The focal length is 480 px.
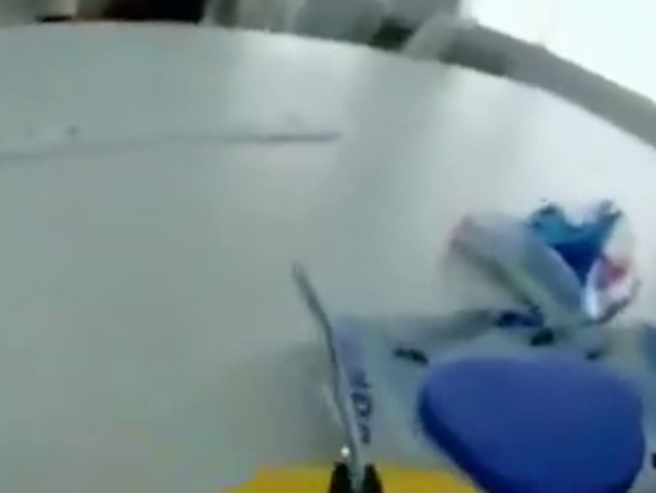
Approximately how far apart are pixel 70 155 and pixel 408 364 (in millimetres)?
243

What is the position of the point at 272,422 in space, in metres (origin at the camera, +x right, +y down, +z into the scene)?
(-0.019, 0.057, 0.147)

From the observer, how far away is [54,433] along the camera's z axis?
4.67 inches

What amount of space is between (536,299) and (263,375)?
0.159m

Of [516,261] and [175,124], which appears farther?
[175,124]

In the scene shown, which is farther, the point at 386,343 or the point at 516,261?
the point at 516,261

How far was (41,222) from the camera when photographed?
205 mm

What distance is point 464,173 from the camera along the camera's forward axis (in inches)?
16.65

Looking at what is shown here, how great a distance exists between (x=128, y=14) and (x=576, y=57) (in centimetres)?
228.1

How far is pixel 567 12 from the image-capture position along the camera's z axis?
202.5 cm

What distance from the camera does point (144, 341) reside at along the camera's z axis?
161 millimetres

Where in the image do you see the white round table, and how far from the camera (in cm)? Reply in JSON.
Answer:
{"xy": [63, 249], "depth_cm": 19.3}

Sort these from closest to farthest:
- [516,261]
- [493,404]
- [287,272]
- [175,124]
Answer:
[493,404]
[287,272]
[516,261]
[175,124]

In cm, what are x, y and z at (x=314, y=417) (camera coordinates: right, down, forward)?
(-0.5, 5.7, 15.2)

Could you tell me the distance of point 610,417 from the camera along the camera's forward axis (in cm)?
16.3

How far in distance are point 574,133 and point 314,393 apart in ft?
3.191

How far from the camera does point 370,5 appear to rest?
7.319ft

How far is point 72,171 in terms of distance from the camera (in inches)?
9.97
